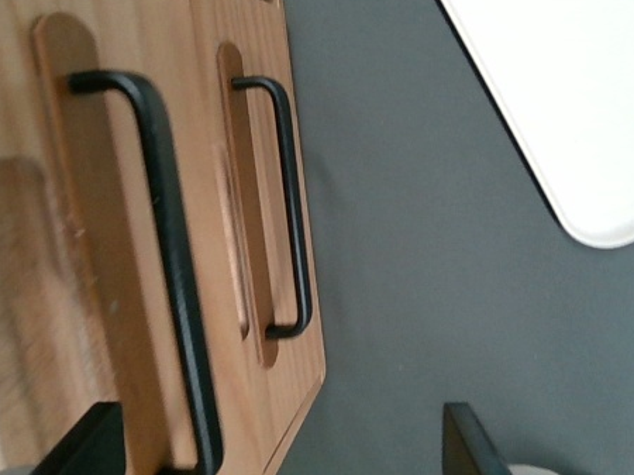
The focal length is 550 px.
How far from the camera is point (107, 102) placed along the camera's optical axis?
219 millimetres

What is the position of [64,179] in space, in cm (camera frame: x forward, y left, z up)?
(19.3, 9.1, 2.1)

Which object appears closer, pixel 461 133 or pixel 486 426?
pixel 461 133

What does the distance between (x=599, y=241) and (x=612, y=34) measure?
5.96 inches

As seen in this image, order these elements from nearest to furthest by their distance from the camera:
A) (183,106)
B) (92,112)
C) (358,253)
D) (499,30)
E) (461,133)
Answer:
(92,112) < (183,106) < (499,30) < (461,133) < (358,253)

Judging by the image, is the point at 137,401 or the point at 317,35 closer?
the point at 137,401

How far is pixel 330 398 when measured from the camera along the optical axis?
0.522 metres

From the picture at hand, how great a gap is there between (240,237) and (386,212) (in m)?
0.166

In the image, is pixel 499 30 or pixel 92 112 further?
pixel 499 30

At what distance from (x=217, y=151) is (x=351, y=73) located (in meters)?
0.175

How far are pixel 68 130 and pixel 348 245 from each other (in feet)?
1.012

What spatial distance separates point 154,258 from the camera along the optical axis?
24.3 cm

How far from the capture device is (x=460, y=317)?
466 mm

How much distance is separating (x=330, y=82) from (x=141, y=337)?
0.948 ft

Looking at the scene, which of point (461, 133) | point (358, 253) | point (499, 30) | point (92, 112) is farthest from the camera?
point (358, 253)

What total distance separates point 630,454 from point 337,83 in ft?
1.285

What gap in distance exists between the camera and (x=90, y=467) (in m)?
0.121

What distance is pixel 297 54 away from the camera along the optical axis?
44.8 cm

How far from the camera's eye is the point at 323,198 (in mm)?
474

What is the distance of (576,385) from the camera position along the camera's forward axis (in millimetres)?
452

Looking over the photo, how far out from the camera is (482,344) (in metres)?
0.466

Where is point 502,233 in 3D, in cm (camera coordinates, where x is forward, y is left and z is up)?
(43.8, -14.9, 0.4)

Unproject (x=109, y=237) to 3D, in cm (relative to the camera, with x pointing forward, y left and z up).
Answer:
(21.4, 8.3, 0.0)
